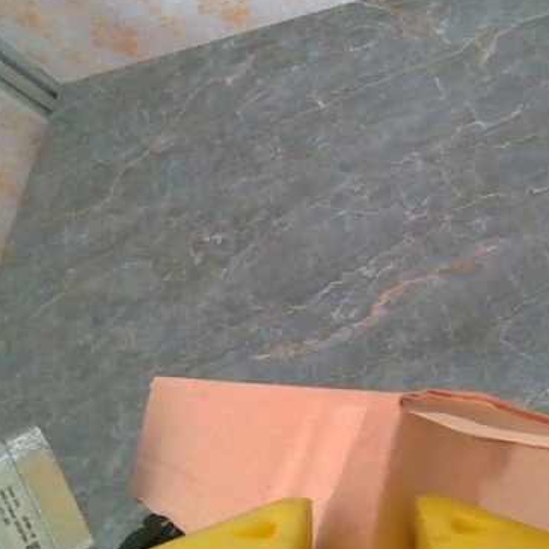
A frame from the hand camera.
Question: Pretend the robot grabs the grey metal block at (14, 510) and brings it to the paper box at (377, 545). Does the gripper carry it left or right in the frame?
Answer: right

Question: Suppose the gripper extends 20 millimetres forward. Do the fingertips end up short of the point level with the grey metal block at (14, 510)? Reply YES or NO.
Answer: YES

Question: Would carrying the grey metal block at (14, 510) to the paper box at (377, 545) move it farther from the camera or closer to the camera?
Answer: closer

